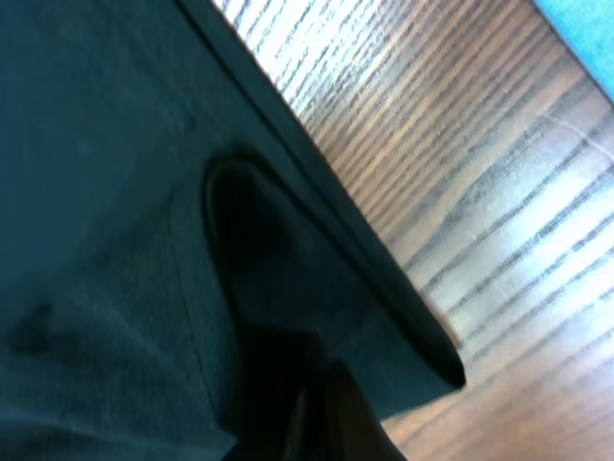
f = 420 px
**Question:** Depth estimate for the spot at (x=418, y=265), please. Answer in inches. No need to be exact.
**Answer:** 5

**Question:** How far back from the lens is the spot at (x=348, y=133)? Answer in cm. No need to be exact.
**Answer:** 12

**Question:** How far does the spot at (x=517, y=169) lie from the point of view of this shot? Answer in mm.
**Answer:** 112

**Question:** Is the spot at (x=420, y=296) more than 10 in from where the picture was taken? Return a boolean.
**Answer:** False

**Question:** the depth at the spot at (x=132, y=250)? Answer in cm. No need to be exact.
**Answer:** 15

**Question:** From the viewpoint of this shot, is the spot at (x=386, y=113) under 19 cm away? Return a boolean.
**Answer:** True

